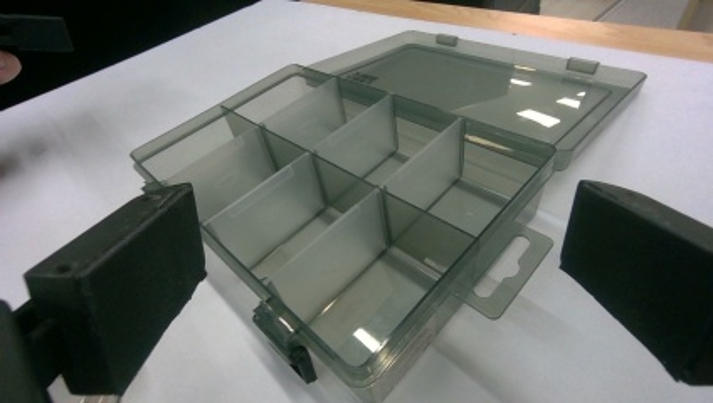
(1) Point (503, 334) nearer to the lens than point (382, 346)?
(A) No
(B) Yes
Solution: A
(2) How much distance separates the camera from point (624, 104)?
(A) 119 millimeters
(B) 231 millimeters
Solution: B
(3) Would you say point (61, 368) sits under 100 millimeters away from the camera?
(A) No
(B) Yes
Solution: B
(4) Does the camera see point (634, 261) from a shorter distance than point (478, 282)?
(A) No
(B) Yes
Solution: B
